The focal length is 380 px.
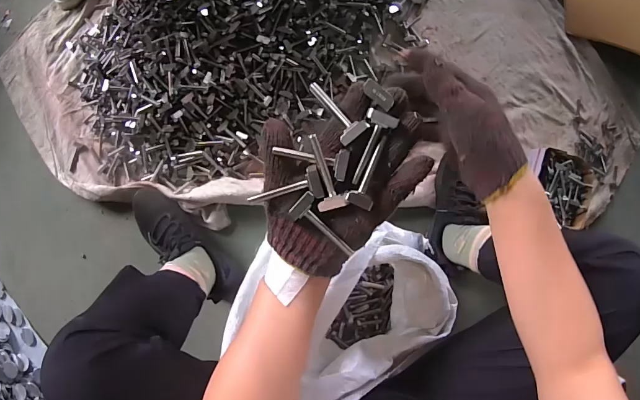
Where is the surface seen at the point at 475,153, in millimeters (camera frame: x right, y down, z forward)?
(121, -38, 279)

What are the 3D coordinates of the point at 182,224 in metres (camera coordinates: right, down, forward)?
(-0.225, 0.037, 0.594)

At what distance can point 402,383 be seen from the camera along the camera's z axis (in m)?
0.426

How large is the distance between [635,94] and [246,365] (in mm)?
1070

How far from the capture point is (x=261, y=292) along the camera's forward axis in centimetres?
32.5

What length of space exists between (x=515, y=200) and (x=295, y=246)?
0.185 metres

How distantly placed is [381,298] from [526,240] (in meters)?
0.330

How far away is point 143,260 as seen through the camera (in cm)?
63.9

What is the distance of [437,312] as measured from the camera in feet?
1.362

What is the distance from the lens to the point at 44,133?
0.638 meters

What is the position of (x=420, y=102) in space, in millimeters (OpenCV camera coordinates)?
(96, -96, 353)

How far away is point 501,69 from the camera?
0.715 meters

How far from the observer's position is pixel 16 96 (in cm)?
63.5

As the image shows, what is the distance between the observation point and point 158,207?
0.608m

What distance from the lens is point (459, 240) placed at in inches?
23.00

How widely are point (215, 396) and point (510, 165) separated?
0.315 meters

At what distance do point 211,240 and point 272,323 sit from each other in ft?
1.193
